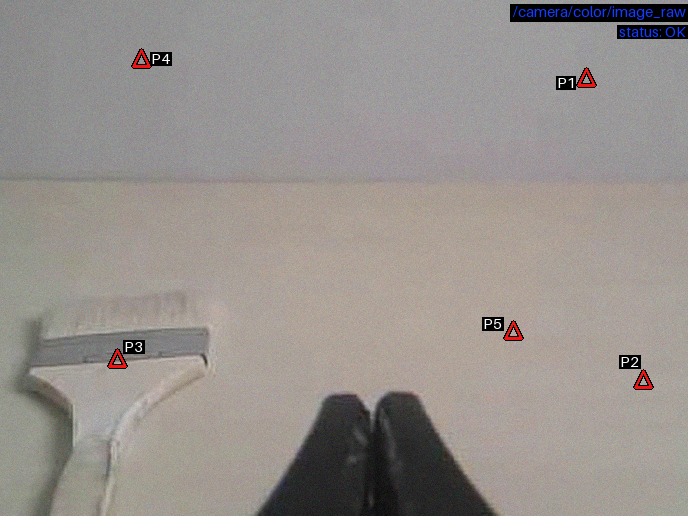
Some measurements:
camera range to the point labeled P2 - 18.1 in
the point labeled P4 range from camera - 26.1 in
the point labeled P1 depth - 24.8 in
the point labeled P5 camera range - 19.7 in
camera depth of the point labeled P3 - 19.3 in
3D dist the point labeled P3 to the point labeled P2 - 11.4 in
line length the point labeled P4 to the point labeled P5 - 14.2 in
